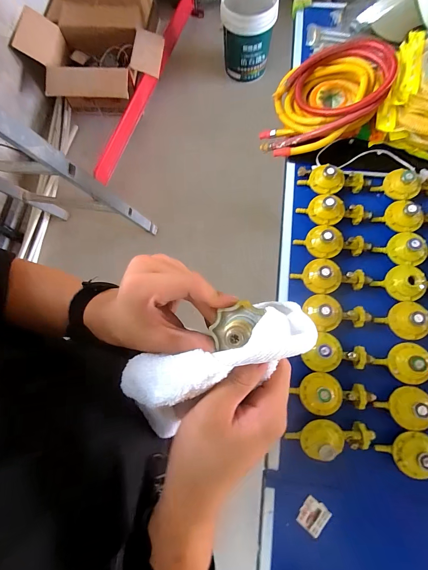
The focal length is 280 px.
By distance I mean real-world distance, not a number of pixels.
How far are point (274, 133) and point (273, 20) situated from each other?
1307 mm

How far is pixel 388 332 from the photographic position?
63.2 cm

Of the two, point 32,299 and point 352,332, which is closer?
point 32,299

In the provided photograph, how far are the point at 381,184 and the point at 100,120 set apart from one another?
1805 mm

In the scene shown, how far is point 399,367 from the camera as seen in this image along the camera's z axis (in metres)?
0.600

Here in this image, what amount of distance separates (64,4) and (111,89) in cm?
78.8

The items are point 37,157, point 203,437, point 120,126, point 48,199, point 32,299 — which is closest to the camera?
point 203,437

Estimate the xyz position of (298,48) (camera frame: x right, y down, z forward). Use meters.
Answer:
(0.309, -0.869, 1.038)

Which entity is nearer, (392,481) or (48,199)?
(392,481)

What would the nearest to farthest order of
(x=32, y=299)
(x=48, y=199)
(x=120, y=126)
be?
1. (x=32, y=299)
2. (x=48, y=199)
3. (x=120, y=126)

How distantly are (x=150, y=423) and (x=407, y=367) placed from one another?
1.756ft

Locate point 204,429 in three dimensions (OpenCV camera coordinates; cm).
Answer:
(-0.6, 9.7, 18.8)

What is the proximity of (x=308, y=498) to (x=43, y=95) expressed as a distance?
86.47 inches

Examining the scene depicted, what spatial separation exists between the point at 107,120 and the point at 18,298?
6.432 feet

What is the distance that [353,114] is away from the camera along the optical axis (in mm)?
674

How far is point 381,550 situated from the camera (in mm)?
541

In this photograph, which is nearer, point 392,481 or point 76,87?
point 392,481

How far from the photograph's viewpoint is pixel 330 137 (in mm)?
712

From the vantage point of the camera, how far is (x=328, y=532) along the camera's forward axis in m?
0.552

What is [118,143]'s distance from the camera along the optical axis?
5.093 feet

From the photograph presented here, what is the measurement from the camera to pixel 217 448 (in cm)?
18.5

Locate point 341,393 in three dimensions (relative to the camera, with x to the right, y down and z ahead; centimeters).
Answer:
(26.0, 22.3, 57.7)

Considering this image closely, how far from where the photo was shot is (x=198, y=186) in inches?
92.45
